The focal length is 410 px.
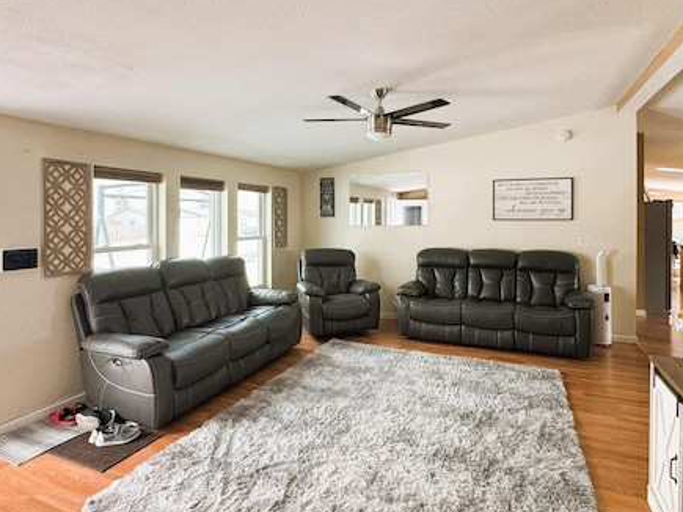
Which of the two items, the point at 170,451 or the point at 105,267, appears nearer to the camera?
the point at 170,451

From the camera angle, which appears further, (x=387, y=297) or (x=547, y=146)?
(x=387, y=297)

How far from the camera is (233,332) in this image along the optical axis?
135 inches

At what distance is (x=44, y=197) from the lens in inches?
116

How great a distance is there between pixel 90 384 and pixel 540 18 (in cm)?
373

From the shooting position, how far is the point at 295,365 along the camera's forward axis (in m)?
3.89

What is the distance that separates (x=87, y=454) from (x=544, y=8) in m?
3.55

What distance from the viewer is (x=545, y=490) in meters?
2.15

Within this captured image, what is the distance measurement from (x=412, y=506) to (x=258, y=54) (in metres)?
2.41

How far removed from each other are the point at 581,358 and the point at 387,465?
2.64 m

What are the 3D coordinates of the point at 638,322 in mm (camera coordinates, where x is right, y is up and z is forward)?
(3860, -838, 5308)

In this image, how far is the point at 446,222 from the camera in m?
5.29

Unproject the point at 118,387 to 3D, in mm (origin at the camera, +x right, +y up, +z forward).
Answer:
(-1516, -875, 2884)

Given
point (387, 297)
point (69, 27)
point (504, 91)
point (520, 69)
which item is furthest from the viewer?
point (387, 297)

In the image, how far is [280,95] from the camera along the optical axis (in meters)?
2.77

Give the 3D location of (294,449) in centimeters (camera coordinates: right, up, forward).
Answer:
(-28, -113, 253)

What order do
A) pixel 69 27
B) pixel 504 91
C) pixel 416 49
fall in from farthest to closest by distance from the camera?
pixel 504 91 > pixel 416 49 > pixel 69 27

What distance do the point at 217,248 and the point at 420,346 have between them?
8.56 feet

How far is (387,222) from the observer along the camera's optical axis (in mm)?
5711

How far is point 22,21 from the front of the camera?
1545 mm

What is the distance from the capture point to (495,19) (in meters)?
1.95

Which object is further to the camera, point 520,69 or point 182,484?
point 520,69

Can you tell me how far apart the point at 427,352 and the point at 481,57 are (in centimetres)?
286
